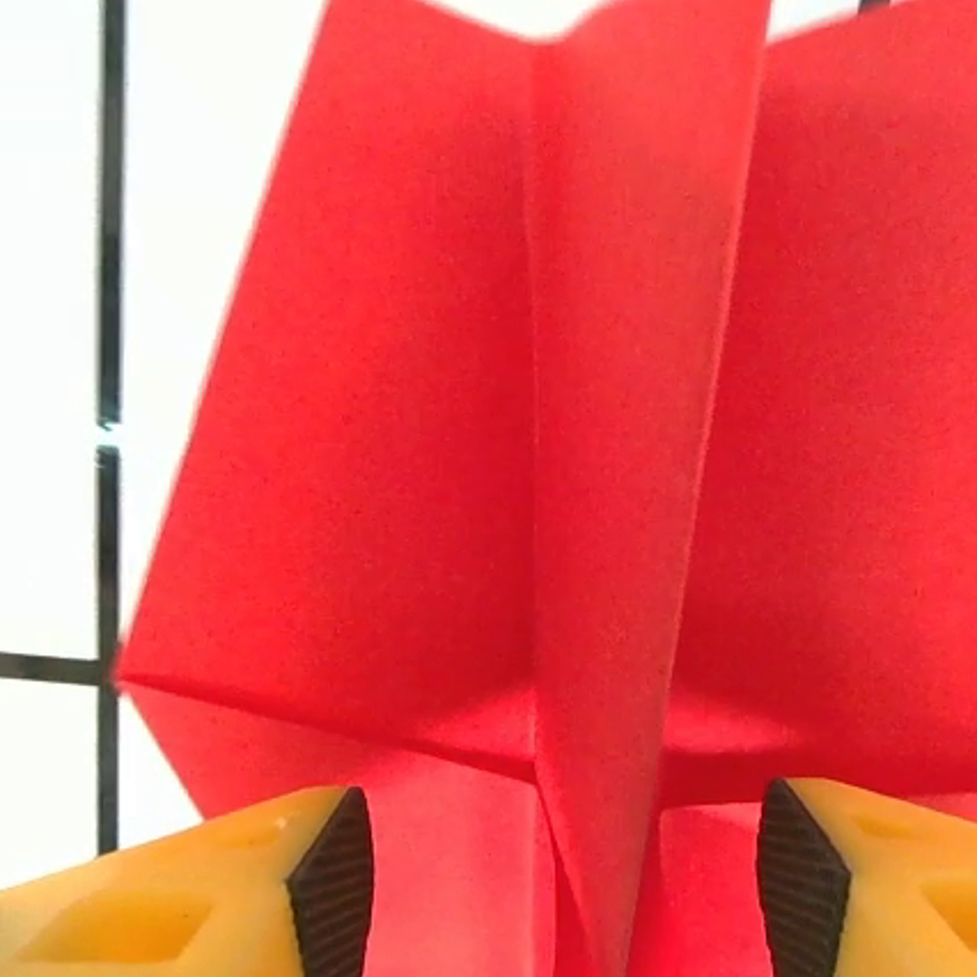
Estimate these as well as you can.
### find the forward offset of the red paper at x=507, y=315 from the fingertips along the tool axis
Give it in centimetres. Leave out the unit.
4.8

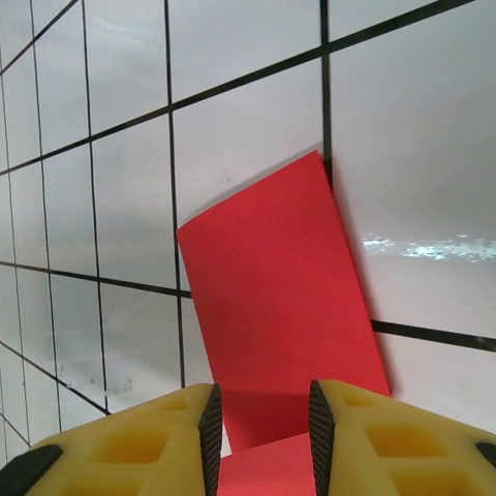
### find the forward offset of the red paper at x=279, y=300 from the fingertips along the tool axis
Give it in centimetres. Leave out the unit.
7.7

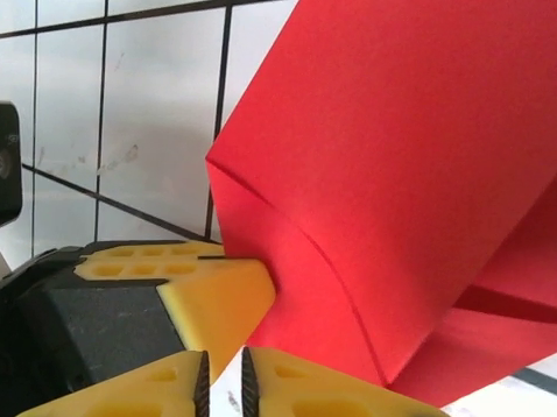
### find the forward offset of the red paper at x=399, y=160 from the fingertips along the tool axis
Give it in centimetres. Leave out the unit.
4.7

